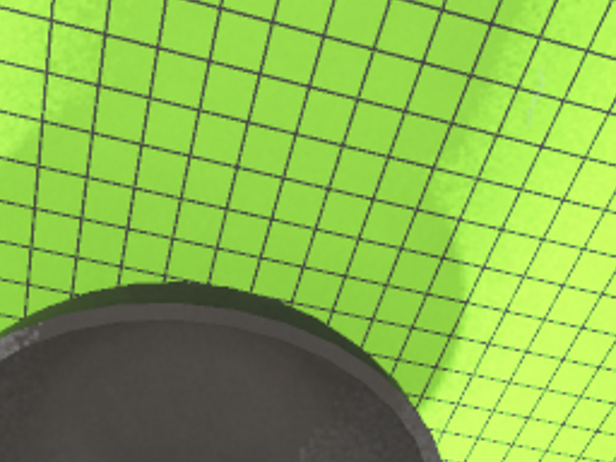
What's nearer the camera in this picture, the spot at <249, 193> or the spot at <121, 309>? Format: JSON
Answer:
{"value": "spot at <121, 309>"}
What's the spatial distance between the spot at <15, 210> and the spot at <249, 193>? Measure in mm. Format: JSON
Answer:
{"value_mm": 42}
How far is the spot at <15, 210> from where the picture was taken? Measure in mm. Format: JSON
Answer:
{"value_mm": 145}
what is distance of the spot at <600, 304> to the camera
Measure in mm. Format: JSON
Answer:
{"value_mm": 160}
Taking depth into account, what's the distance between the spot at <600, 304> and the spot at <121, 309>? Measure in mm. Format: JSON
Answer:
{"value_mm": 95}
